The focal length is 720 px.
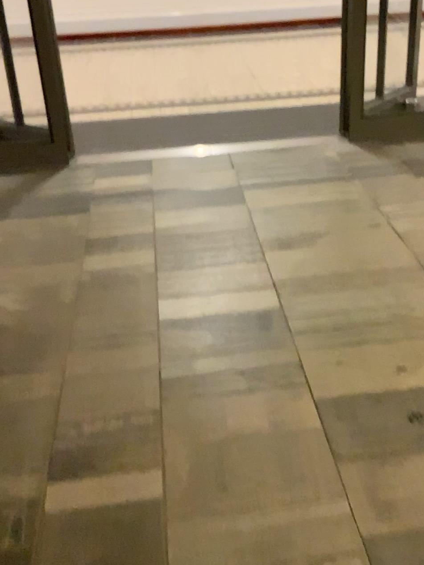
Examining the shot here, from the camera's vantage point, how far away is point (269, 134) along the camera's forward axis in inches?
174

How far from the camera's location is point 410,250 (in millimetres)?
2981

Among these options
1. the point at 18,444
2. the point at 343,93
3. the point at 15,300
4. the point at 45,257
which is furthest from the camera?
the point at 343,93

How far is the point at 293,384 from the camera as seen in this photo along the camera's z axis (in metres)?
2.25

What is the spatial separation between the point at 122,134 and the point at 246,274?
198 centimetres

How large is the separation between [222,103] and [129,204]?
161cm

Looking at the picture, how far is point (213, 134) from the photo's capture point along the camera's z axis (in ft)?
14.7

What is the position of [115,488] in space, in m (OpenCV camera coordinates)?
(-0.25, 0.53, 1.92)

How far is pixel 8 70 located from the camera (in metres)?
4.14

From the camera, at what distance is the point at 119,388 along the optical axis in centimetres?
229

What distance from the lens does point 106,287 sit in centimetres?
287

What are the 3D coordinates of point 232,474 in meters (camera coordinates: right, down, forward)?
(0.06, 0.51, 1.93)

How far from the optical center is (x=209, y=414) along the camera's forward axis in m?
2.15

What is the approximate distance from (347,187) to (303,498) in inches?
83.5

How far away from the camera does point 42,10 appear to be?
3.83 m

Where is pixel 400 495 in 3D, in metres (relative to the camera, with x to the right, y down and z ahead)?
(0.48, 0.54, 1.83)

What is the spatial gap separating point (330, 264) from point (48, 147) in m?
2.00

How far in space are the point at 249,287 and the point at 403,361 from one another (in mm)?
718

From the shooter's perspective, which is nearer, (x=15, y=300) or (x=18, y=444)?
(x=18, y=444)

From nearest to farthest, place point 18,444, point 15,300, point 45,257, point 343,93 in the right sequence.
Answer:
point 18,444
point 15,300
point 45,257
point 343,93

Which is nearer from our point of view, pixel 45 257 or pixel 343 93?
pixel 45 257

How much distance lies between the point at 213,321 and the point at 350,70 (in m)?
2.34
